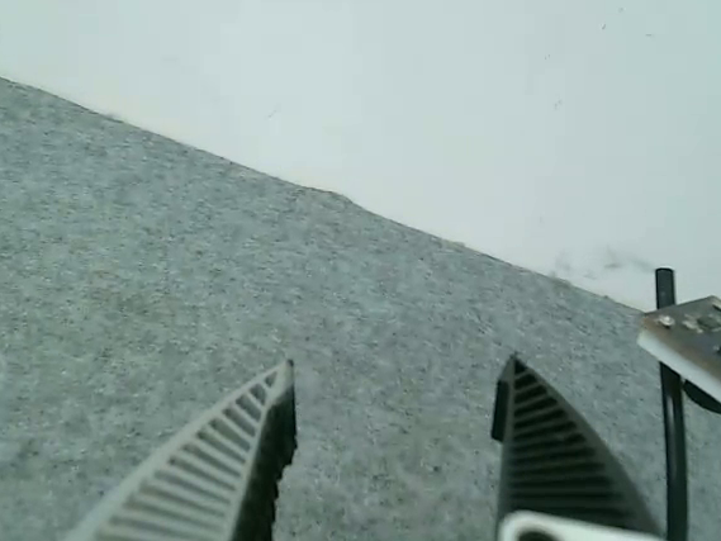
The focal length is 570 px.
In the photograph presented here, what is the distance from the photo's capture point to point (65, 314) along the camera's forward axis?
28.7cm

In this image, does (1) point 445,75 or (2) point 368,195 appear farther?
(2) point 368,195

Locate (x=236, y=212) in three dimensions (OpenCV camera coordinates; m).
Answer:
(-0.087, -0.041, 0.402)

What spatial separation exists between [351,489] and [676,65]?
31.8 cm

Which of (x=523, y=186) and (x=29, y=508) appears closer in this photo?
(x=29, y=508)

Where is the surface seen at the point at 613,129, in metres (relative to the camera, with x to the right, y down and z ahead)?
(0.169, -0.094, 0.385)

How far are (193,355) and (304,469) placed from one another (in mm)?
82

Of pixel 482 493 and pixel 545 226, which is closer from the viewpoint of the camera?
pixel 482 493

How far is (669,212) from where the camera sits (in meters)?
0.406

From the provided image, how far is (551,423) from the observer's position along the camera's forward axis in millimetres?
102

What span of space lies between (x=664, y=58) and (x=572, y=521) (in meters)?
0.358

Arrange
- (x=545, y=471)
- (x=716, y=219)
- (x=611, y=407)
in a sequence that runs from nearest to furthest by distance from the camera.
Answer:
(x=545, y=471), (x=611, y=407), (x=716, y=219)

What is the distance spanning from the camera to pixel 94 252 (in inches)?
12.93

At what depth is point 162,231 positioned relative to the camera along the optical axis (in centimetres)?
36.1

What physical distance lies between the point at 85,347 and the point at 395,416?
156 mm

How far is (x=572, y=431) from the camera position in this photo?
0.099m

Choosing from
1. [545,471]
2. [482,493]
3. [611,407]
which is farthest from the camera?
[611,407]

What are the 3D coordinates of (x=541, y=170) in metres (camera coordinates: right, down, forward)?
(0.129, -0.071, 0.409)

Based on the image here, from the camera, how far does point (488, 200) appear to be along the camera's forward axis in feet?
1.409

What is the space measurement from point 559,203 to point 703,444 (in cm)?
18.2

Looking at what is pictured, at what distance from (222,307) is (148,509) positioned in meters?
0.246

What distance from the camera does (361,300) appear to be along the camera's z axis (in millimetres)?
360

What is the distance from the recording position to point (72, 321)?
28.5cm
